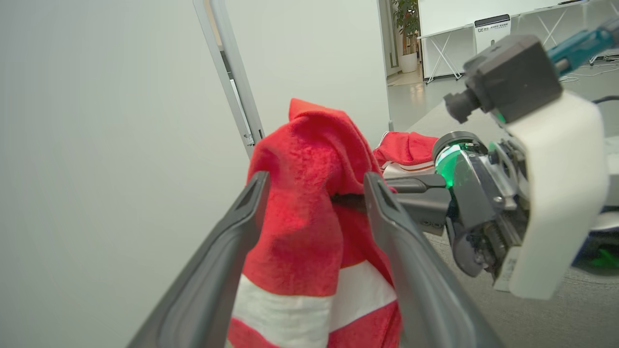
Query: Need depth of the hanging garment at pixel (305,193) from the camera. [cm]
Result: 11.8 centimeters
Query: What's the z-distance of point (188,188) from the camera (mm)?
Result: 599 millimeters
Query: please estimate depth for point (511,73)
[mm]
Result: 96 millimeters
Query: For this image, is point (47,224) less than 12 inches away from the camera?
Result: nope
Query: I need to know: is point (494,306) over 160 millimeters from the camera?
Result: yep
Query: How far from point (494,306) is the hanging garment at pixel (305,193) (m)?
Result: 0.397 meters
